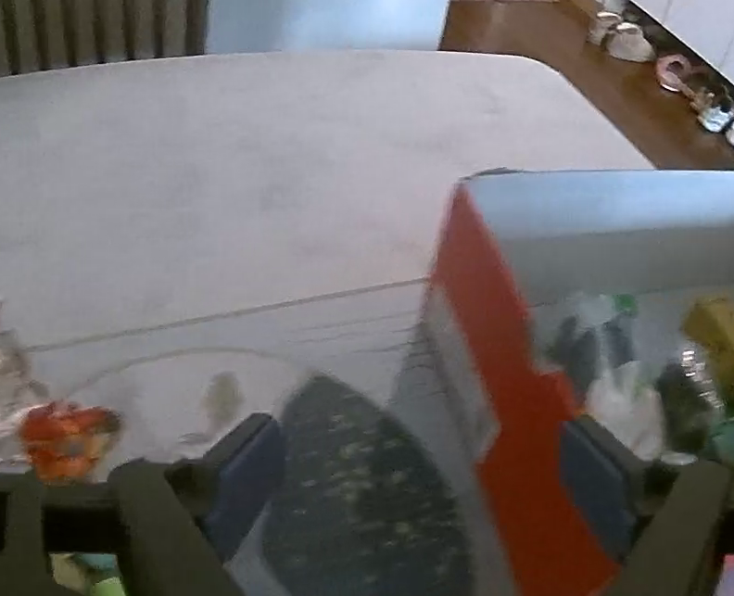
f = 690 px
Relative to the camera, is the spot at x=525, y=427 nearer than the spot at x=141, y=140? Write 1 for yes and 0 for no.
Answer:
1
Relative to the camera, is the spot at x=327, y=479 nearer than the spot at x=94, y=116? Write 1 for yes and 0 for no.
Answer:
1
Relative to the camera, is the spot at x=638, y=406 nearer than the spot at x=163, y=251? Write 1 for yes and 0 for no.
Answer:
1
